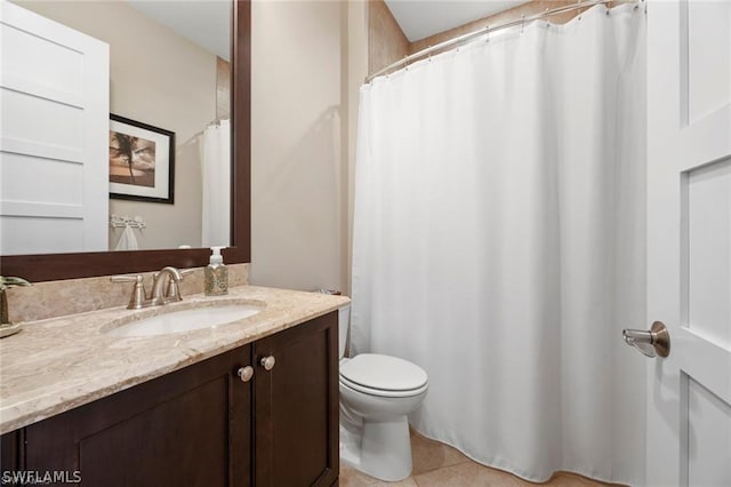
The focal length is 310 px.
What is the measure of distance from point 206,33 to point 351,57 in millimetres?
1021

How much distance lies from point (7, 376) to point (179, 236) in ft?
2.37

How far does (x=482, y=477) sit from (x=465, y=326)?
646 millimetres

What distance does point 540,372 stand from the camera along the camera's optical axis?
1.32 m

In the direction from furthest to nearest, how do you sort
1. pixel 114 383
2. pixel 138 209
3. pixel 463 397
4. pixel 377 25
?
pixel 377 25
pixel 463 397
pixel 138 209
pixel 114 383

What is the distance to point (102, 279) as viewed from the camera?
933 mm

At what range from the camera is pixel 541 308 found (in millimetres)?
1323

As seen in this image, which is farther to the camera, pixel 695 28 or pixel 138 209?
pixel 138 209

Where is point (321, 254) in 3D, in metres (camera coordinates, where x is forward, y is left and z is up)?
(1.81, 0.26, -0.06)

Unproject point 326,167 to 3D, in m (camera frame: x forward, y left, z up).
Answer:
(1.84, 0.23, 0.45)

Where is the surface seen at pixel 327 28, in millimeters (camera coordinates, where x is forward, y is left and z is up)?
(1846, 227, 1276)

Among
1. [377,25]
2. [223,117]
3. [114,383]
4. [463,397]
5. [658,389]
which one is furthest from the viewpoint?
[377,25]

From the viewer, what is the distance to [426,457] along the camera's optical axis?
150 cm

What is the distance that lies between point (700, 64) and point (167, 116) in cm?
141

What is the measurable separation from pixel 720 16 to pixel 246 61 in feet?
4.74

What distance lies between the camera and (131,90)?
101cm

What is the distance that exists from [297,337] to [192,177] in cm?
76

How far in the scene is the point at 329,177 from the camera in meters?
1.87

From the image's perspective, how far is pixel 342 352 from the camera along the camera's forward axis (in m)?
1.69

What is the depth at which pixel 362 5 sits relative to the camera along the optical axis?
1946mm

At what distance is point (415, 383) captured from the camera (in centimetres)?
132

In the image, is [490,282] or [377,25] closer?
[490,282]

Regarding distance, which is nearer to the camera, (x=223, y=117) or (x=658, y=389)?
(x=658, y=389)
